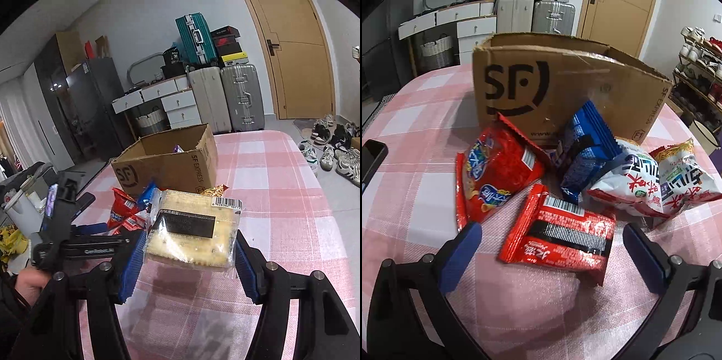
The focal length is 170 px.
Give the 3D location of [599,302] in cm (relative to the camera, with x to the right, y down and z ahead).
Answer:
(4.3, 9.6, 10.1)

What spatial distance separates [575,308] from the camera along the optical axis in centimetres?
9.9

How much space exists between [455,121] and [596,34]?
2.19 metres

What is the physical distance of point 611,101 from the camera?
0.14 m

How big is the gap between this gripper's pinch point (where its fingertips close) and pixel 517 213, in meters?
0.03

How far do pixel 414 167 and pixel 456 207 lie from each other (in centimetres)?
8.1

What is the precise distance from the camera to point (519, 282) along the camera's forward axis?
109 millimetres

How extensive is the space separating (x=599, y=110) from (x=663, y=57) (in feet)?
7.51

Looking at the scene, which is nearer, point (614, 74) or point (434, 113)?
point (614, 74)

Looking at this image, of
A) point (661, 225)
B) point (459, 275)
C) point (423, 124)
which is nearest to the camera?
point (459, 275)

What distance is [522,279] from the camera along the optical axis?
0.362 ft

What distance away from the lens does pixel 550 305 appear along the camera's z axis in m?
0.10

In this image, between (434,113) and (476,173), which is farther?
(434,113)

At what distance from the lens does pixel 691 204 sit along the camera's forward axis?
10.8cm

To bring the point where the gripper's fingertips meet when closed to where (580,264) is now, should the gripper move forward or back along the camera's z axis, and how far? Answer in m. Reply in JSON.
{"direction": "back", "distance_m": 0.032}

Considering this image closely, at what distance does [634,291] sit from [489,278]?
0.387ft

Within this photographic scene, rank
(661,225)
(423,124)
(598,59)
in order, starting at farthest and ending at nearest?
(423,124)
(661,225)
(598,59)

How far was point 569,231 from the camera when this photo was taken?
0.359 ft

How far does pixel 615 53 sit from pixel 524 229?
0.28m

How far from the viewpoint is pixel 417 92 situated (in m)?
0.26

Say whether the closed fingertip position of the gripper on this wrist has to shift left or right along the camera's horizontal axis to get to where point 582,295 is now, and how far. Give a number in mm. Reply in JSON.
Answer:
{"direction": "right", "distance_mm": 22}

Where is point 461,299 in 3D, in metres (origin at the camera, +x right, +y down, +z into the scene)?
(-0.062, 0.091, 0.094)

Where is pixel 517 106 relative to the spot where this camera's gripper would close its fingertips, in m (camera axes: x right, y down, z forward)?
(-0.029, -0.092, 0.004)

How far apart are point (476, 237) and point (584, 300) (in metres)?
0.09

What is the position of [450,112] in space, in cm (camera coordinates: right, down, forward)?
(-14.1, -10.1, 21.8)

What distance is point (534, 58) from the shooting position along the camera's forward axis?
103mm

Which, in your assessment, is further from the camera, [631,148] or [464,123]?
[464,123]
